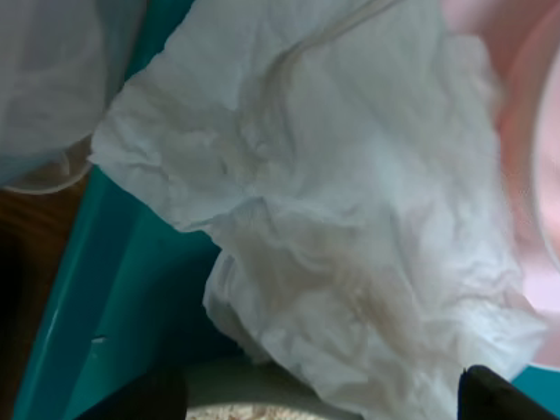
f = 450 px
Depth-wise, of the crumpled napkin seen at (x=324, y=183) and the spot at pixel (x=498, y=394), the nearer is the spot at pixel (x=498, y=394).
Measured from the camera, the spot at pixel (x=321, y=382) is 5.1 in away.
In this photo, of the spot at pixel (x=33, y=404) and the spot at pixel (x=445, y=315), the one closer to the camera is the spot at pixel (x=445, y=315).
Comparing how far the spot at pixel (x=120, y=163) and the spot at pixel (x=461, y=82) are from the camera, the farther is the spot at pixel (x=120, y=163).
